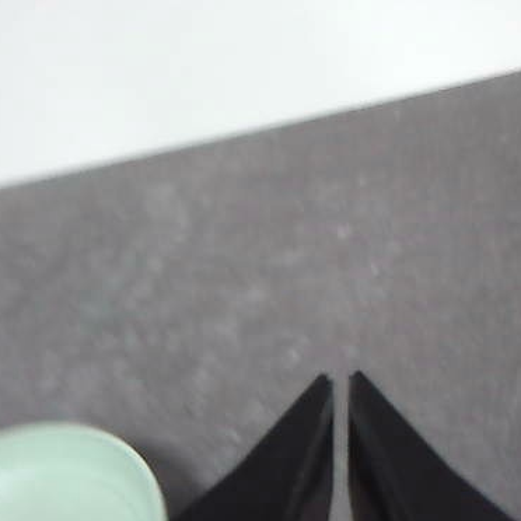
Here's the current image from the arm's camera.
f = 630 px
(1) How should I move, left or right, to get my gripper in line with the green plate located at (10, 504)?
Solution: Left
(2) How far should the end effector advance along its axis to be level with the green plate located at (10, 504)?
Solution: ~14.7 centimetres
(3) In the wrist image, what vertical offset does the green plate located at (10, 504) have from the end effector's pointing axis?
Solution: Down 16.7 centimetres
